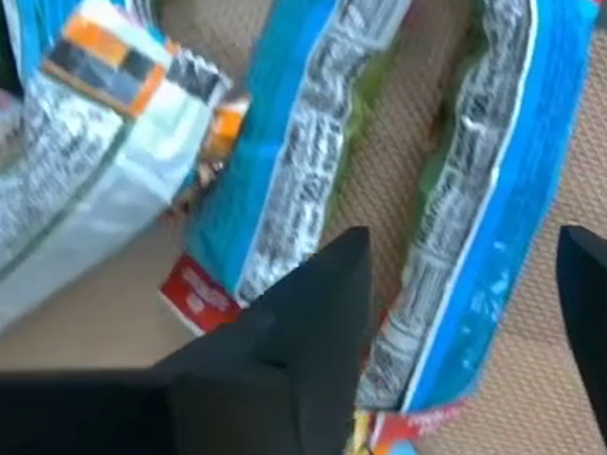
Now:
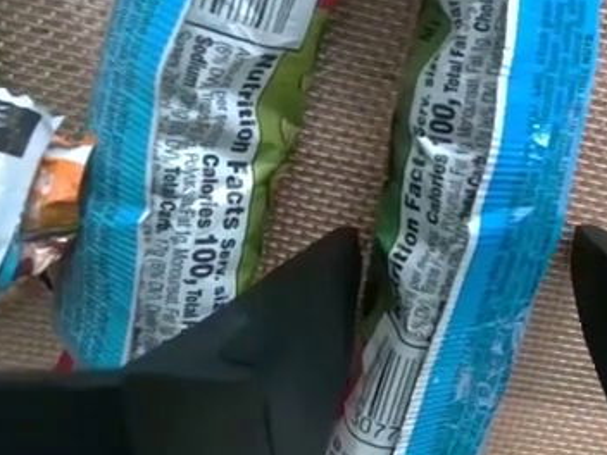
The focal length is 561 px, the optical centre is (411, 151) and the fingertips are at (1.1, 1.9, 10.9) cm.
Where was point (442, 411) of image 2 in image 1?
[460, 316]
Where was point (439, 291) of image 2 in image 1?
[466, 222]
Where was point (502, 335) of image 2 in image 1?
[509, 263]
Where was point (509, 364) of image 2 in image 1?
[511, 290]
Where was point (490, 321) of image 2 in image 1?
[500, 250]
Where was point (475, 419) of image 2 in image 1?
[482, 328]
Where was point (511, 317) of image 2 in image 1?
[515, 249]
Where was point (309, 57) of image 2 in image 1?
[388, 60]
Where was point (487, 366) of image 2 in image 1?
[496, 286]
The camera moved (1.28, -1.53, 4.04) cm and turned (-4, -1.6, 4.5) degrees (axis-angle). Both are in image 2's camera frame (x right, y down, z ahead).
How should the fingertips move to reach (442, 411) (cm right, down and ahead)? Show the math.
Match in image 1: (460, 316)
Lens distortion: small
With the camera's turn undone = (460, 316) rotated by (4, 1.6, -4.5) degrees = (486, 270)
Disparity in y = 270 − 411 = -141 px
Pixels from centre = 270 − 151 = 119 px
Depth = (focal length × move down − pixels from centre × move ahead) / disparity = (561 × (-1.53) − 119 × 4.04) / (-141) = (-858.33 − 480.76) / (-141) = -1339.09 / (-141) = 9.5 cm
Right of the camera = (x − centre x) × depth / focal length = (442 − 411) × 9.5 / 561 = 0.5 cm
Down from the camera = (y − centre y) × depth / focal length = (411 − 151) × 9.5 / 561 = 4.4 cm
From the fingertips = (right, down, depth) − fingertips = (0.5, 4.4, 9.5) − (1.1, 1.9, 10.9) = (-0.6, 2.5, -1.4) cm
Between the fingers? no
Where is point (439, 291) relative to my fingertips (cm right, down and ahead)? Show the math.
Match in image 1: (466, 222)
Lens distortion: small
With the camera's turn undone = (466, 222) rotated by (4, 1.6, -4.5) degrees = (485, 178)
Disparity in y = 178 − 291 = -113 px
Pixels from centre = 178 − 151 = 27 px
Depth = (focal length × move down − pixels from centre × move ahead) / disparity = (561 × (-1.53) − 27 × 4.04) / (-113) = (-858.33 − 109.08) / (-113) = -967.41 / (-113) = 8.6 cm
Right of the camera = (x − centre x) × depth / focal length = (439 − 411) × 8.6 / 561 = 0.4 cm
Down from the camera = (y − centre y) × depth / focal length = (291 − 151) × 8.6 / 561 = 2.1 cm
From the fingertips = (right, down, depth) − fingertips = (0.4, 2.1, 8.6) − (1.1, 1.9, 10.9) = (-0.7, 0.2, -2.3) cm
Between the fingers? yes
